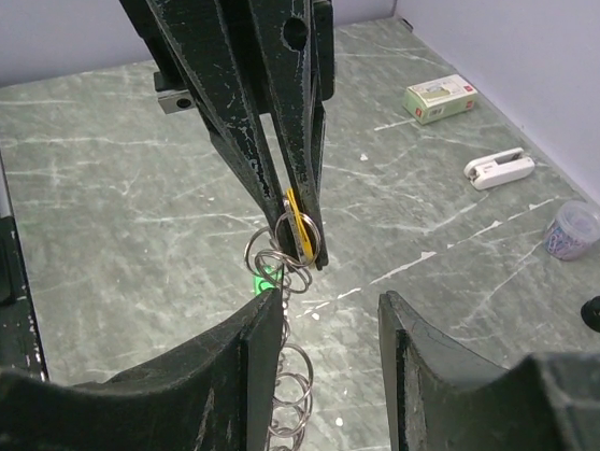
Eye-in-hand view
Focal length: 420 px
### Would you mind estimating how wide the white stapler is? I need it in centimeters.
Looks like 4.4 centimeters.

